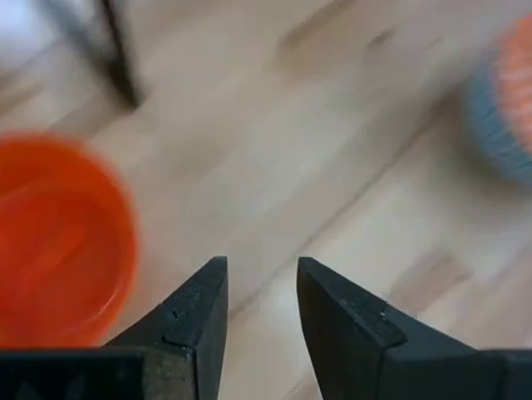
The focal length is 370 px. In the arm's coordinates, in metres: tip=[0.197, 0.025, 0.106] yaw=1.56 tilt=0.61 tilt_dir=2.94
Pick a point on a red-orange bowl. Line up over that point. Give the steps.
Red-orange bowl: pixel (13, 246)
Spot straight below the gripper: (222, 288)
Error right in the picture ≈ -0.123 m
Error up in the picture ≈ 0.024 m
Picture right, in the arm's axes = (cos(yaw), sin(yaw)) = (cos(1.56), sin(1.56)) = (0.011, 1.000)
Picture up, in the arm's axes = (-sin(yaw), cos(yaw)) = (-1.000, 0.011)
Move = error right × picture right + error up × picture up = -0.123 × (0.011, 1.000) + 0.024 × (-1.000, 0.011) = (-0.025, -0.123) m
New position = tip + move = (0.197, 0.025) + (-0.025, -0.123) = (0.172, -0.098) m
Distance to move = √((-0.025)² + (-0.123)²) = 0.126 m
Already lined up (within 0.02 m)? 0.126 ≥ 0.02, so no
